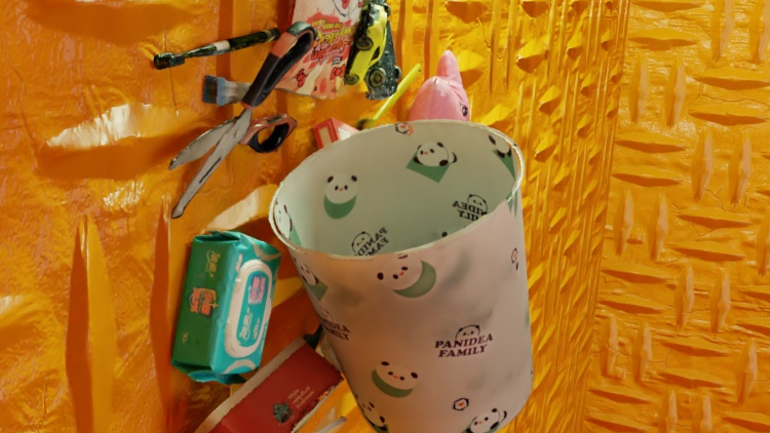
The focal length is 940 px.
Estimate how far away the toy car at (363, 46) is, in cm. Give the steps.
Edges: (380, 4), (356, 85)
Physical size ≈ 8.8 cm
Size in the image = √((380 − 356)² + (85 − 4)²) = 84 px
Depth = focal length × physical size ÷ size in the image = 940 × 8.8 ÷ 84 = 98.5 cm
